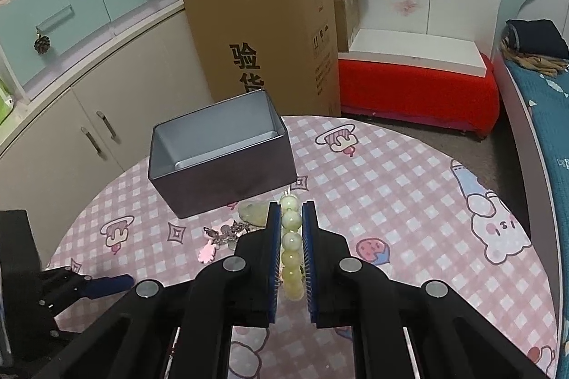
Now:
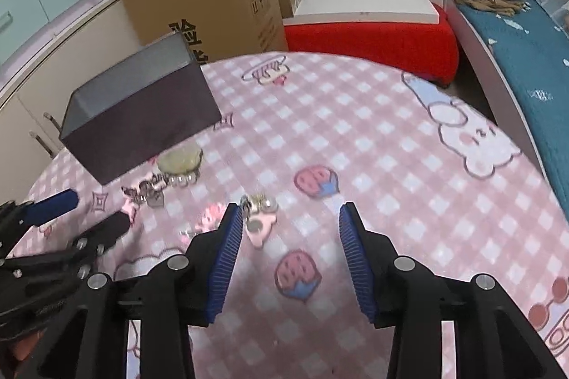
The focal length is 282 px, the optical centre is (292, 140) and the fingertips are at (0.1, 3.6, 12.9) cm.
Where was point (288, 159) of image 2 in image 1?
[353, 228]
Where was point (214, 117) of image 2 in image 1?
[291, 178]
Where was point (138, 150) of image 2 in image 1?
[219, 195]
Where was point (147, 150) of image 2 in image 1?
[228, 197]
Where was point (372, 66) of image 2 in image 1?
[428, 149]
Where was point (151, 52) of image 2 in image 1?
[235, 104]
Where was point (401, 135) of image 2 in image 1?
[442, 220]
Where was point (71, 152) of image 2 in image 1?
[154, 185]
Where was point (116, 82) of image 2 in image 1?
[201, 129]
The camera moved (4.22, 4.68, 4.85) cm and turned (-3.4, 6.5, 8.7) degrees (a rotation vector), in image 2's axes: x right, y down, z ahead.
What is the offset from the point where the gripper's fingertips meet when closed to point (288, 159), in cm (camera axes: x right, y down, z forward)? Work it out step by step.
In image 1: (353, 228)
Lens distortion: too large to triangulate
Depth ~ 21.4 cm
Right of the camera = (x - centre x) * depth / focal length = (288 - 292) * 21.4 / 282 = -0.3 cm
Down from the camera = (y - centre y) * depth / focal length = (159 - 140) * 21.4 / 282 = 1.4 cm
From the fingertips = (right, down, depth) - fingertips = (-0.3, 1.4, 21.4) - (0.1, 3.6, 12.9) = (-0.4, -2.2, 8.5) cm
Would the fingertips close on that exact spot? no
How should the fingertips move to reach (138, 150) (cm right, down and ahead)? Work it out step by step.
In image 1: (219, 195)
Lens distortion: too large to triangulate
Depth ~ 23.1 cm
Right of the camera ~ -14.1 cm
Down from the camera ~ 1.0 cm
From the fingertips = (right, down, depth) - fingertips = (-14.1, 1.0, 23.1) - (0.1, 3.6, 12.9) = (-14.2, -2.6, 10.2) cm
Would the fingertips close on that exact spot? no
